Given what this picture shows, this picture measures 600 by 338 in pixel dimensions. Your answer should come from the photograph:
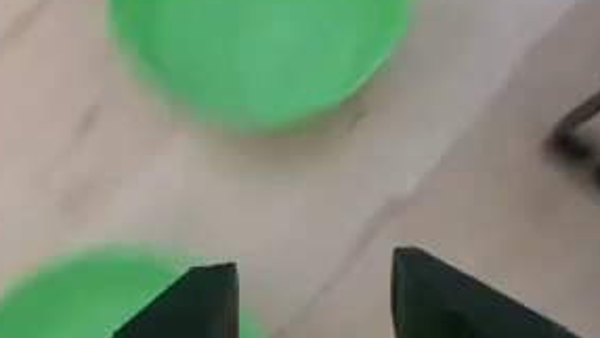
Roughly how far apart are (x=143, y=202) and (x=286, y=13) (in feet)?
0.354

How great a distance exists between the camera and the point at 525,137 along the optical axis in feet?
1.005

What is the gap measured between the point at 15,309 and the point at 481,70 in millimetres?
231

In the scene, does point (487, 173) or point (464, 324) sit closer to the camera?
point (464, 324)

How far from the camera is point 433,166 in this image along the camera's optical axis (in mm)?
304

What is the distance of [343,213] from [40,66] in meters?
0.155

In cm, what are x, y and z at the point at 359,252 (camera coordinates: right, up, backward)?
(2.5, -3.6, -29.7)

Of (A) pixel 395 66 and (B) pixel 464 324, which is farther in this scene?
(A) pixel 395 66

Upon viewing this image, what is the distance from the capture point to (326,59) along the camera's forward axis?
30.5 centimetres

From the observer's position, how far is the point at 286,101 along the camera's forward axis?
0.304 m

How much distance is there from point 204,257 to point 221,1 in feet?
0.391

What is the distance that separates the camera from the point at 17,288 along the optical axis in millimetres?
283

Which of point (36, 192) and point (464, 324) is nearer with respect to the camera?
point (464, 324)

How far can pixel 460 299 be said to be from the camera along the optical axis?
8.5 cm

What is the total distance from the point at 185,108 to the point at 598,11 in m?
0.192

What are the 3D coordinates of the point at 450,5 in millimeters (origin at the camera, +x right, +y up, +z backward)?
(68, 76, -318)

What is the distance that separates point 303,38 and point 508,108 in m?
0.096

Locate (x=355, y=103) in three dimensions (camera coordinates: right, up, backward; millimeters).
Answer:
(24, 29, -309)

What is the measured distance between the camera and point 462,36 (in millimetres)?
315

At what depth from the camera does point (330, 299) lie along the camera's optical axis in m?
0.293

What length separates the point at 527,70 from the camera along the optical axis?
312mm
